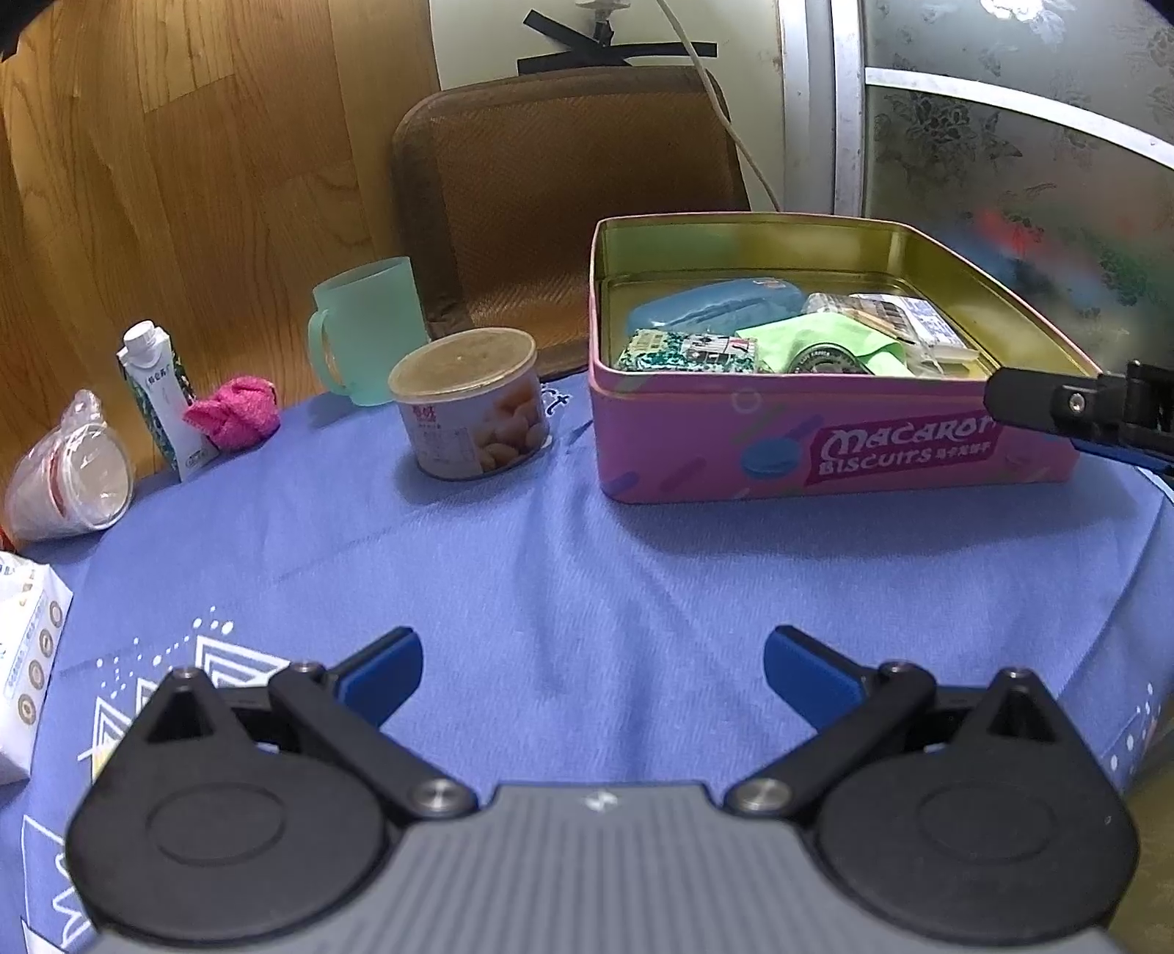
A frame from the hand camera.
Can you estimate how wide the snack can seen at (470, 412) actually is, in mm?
77 mm

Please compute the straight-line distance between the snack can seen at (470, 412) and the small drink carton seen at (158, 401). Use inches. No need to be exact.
11 in

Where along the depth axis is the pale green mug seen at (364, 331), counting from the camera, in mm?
362 mm

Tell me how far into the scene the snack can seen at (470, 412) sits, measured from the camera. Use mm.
272 mm

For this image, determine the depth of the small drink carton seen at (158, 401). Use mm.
320 mm

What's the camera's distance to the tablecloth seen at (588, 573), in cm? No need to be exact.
23 cm

